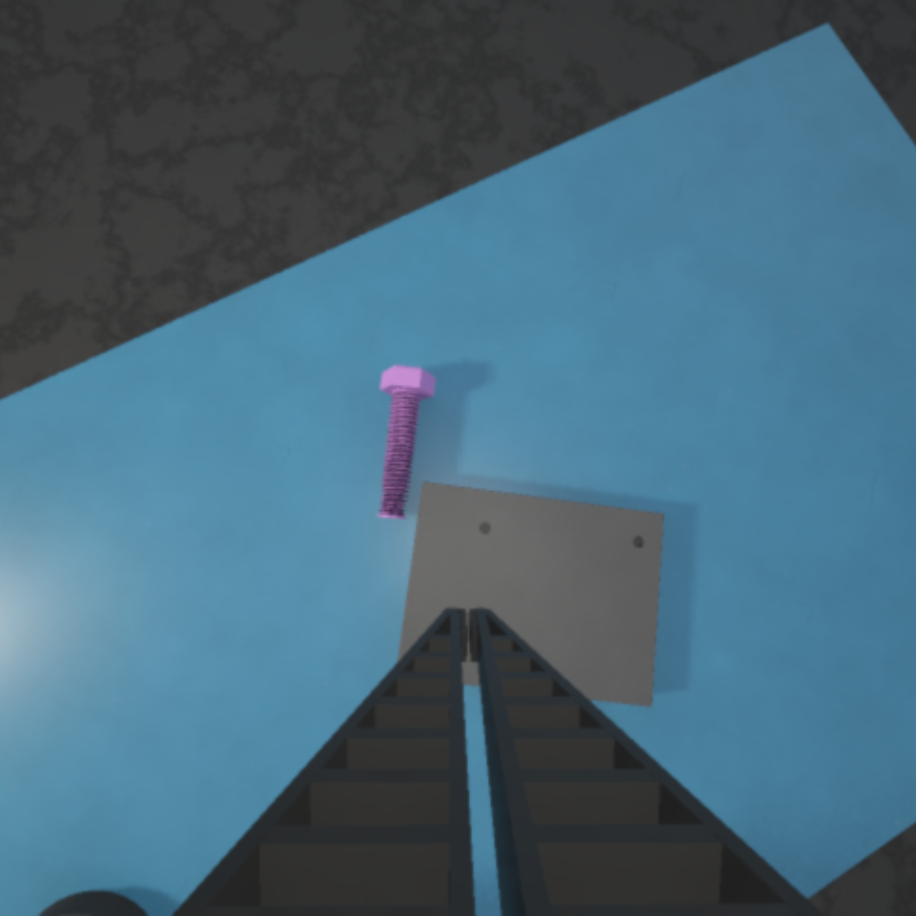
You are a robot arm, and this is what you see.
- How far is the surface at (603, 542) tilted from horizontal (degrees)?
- About 0 degrees
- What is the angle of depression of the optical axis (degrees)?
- About 81 degrees
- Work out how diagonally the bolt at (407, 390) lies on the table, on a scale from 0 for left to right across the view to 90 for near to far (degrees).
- About 84 degrees
